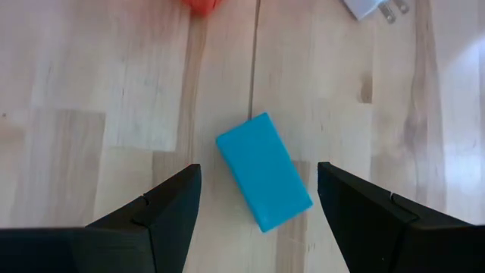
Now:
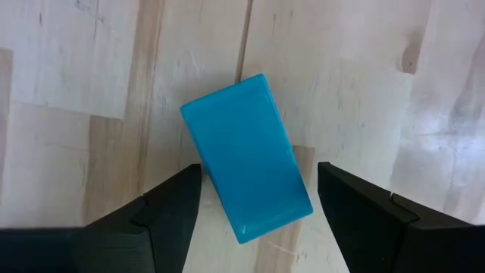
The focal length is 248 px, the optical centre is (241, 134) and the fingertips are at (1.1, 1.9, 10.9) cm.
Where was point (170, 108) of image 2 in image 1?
[206, 141]
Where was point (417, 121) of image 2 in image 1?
[381, 136]
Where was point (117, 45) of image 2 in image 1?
[170, 104]
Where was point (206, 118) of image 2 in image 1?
[233, 144]
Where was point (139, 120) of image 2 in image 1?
[185, 151]
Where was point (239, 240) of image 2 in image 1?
[262, 229]
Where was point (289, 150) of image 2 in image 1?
[291, 164]
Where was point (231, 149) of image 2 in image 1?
[252, 163]
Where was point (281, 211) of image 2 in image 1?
[290, 204]
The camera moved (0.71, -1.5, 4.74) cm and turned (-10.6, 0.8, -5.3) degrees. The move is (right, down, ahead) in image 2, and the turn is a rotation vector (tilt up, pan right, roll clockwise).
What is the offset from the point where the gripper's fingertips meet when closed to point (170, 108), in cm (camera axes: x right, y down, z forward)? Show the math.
Same point in image 1: (206, 141)
Lens distortion: small
With the camera's turn undone = (206, 141) rotated by (10.6, -0.8, 5.3) degrees = (204, 91)
Shift in x = 204 - 170 = 34 px
Pixels from centre = 204 - 241 = -37 px
Depth = (focal length * move right - pixels from centre * move ahead) / shift = (248 * 0.71 - (-37) * 4.74) / 34 = (176.08 - (-175.38)) / 34 = 351.46 / 34 = 10.3 cm
Right of the camera = (x - centre x) * depth / focal length = (170 - 241) * 10.3 / 248 = -2.9 cm
Down from the camera = (y - centre y) * depth / focal length = (108 - 134) * 10.3 / 248 = -1.1 cm
Offset = (right, down, depth) - fingertips = (-2.9, -1.1, 10.3) - (1.1, 1.9, 10.9) = (-4.0, -3.0, -0.6) cm
Between the fingers? no
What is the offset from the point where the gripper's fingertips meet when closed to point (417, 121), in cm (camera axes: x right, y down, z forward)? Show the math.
Same point in image 1: (381, 136)
Lens distortion: small
With the camera's turn undone = (381, 136) rotated by (10.6, -0.8, 5.3) degrees = (379, 103)
Shift in x = 379 - 417 = -38 px
Pixels from centre = 379 - 241 = 138 px
Depth = (focal length * move right - pixels from centre * move ahead) / shift = (248 * 0.71 - 138 * 4.74) / (-38) = (176.08 - 654.12) / (-38) = -478.04 / (-38) = 12.6 cm
Right of the camera: about 9.1 cm
Down from the camera: about -0.6 cm
Offset = (right, down, depth) - fingertips = (9.1, -0.6, 12.6) - (1.1, 1.9, 10.9) = (8.0, -2.5, 1.7) cm
Between the fingers? no
